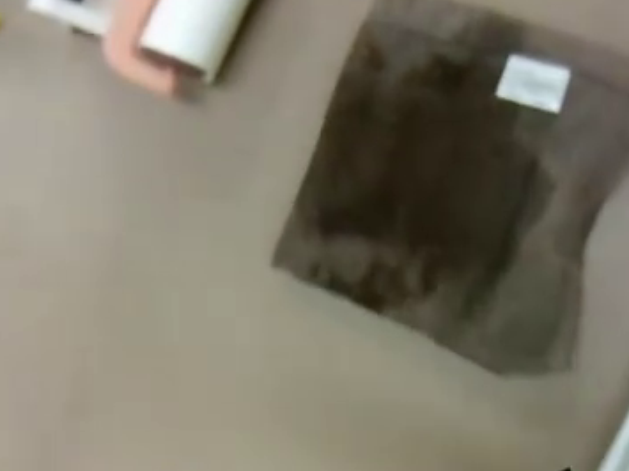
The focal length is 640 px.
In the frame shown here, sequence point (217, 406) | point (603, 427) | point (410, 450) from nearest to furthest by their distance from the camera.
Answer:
point (603, 427) → point (410, 450) → point (217, 406)

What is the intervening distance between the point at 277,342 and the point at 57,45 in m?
0.282

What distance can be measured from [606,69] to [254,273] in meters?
0.215

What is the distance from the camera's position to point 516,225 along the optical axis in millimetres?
295

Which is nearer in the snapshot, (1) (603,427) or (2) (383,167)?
(1) (603,427)

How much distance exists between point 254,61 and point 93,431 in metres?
0.256

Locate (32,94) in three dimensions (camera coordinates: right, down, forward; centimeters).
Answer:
(-21.1, -10.9, 44.9)

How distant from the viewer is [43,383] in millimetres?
417

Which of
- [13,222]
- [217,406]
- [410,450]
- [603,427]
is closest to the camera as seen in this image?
[603,427]

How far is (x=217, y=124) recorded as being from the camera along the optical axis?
1.249 ft

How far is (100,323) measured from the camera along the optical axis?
0.401 meters

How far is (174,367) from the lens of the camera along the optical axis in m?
0.375

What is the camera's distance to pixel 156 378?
38.0 centimetres

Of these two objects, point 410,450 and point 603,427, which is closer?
point 603,427

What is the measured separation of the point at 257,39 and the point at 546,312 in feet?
0.749

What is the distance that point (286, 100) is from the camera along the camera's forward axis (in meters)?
0.365

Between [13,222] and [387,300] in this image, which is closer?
[387,300]

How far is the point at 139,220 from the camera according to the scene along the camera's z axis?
396mm

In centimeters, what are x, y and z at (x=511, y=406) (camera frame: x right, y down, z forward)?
(9.6, 8.3, 29.8)

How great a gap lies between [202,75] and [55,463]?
0.910 ft

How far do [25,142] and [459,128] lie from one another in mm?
316

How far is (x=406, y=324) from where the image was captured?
1.024ft

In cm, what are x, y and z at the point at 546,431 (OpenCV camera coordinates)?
(11.3, 9.4, 29.0)
